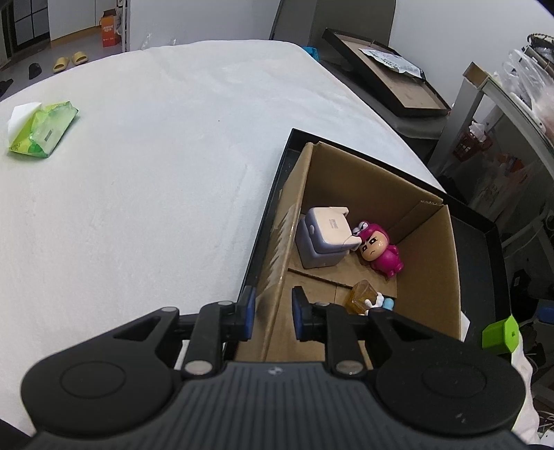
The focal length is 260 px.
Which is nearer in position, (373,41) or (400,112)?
(400,112)

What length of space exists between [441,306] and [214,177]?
26.4 centimetres

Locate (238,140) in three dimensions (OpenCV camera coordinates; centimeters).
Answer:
(-4.7, -11.9, 32.2)

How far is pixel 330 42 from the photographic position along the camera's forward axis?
0.571 m

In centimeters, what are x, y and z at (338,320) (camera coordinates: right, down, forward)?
(2.4, 3.3, 8.8)

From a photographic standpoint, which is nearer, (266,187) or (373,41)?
(266,187)

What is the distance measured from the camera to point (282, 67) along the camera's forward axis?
18.77 inches

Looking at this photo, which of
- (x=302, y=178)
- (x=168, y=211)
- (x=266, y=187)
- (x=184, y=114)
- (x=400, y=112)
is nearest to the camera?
(x=302, y=178)

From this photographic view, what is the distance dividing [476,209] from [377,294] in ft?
2.031

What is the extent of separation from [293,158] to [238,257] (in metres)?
0.157

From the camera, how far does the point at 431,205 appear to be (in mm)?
218

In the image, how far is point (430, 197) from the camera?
214 mm

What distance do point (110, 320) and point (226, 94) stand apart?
14.35 inches

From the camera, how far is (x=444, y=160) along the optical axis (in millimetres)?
565

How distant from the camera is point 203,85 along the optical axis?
38.0cm

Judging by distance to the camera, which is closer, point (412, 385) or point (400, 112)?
point (412, 385)

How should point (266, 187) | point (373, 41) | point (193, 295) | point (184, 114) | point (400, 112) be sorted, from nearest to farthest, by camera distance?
point (193, 295)
point (266, 187)
point (184, 114)
point (400, 112)
point (373, 41)

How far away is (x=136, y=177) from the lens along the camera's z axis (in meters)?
0.257

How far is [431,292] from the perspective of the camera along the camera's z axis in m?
0.196

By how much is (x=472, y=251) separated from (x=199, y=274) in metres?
0.408

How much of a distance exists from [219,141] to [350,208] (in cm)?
18.6

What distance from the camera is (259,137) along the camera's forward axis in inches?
13.16

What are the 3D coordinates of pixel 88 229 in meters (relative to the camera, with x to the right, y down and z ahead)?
(-0.188, -0.001, 0.212)
